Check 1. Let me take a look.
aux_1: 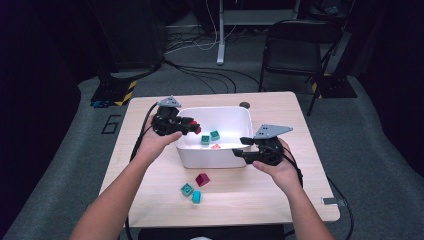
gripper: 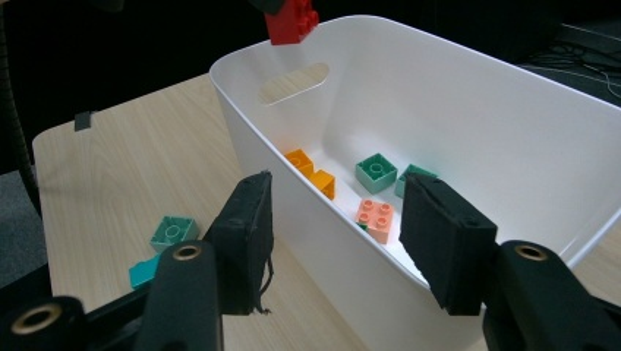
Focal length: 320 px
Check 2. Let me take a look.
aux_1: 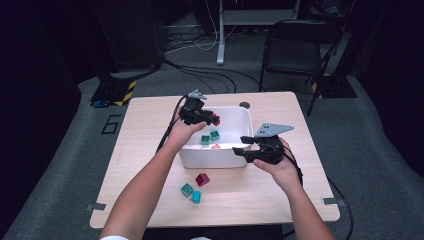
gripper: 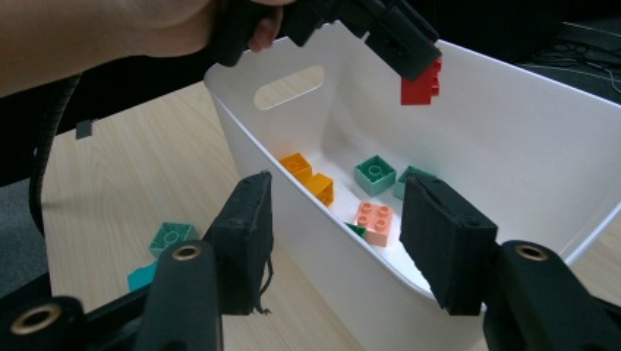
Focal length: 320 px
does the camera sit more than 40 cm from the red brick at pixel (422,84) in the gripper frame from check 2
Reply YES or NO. NO
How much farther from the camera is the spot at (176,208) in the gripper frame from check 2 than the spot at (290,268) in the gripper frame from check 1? 6.3 cm
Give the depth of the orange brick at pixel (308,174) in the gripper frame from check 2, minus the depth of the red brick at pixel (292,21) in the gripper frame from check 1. 15.4 cm
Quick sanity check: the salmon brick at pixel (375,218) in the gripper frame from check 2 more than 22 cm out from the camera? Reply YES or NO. YES
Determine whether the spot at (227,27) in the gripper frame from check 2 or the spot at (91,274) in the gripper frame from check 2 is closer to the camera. The spot at (227,27) in the gripper frame from check 2
